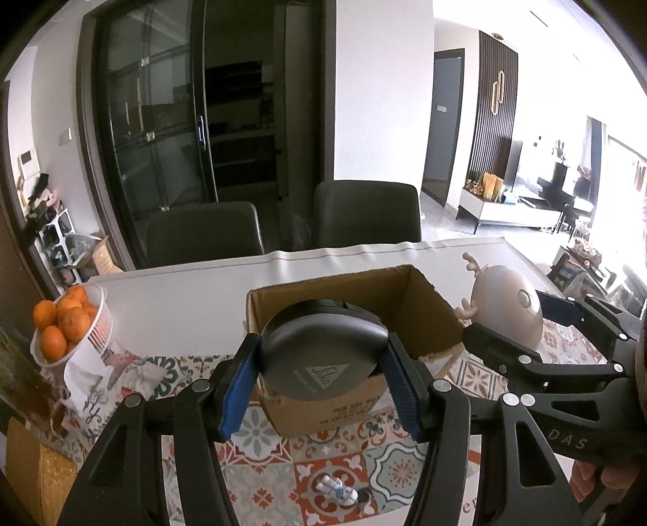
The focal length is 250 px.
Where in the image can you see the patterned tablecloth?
(259, 457)

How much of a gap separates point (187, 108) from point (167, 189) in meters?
0.54

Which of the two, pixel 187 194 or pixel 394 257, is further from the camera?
pixel 187 194

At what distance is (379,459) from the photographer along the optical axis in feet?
0.87

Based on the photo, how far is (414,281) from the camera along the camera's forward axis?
1.126 feet

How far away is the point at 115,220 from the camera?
49.86 inches

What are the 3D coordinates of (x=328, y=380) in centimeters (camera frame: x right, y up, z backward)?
(0.4, -4.6, -10.3)

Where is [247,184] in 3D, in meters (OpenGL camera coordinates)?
(-0.957, 1.184, -2.990)

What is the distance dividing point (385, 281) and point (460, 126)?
292.4cm

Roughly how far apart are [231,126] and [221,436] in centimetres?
317.0

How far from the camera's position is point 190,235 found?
2.068ft

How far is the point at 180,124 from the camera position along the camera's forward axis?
1.08m

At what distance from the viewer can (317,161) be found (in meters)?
1.46

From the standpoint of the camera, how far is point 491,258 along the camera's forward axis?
0.64 metres

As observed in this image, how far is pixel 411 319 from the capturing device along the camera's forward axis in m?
0.37

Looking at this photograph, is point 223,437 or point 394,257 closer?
point 223,437

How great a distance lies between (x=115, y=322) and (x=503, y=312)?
0.68 metres

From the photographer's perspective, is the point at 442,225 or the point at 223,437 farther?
the point at 442,225
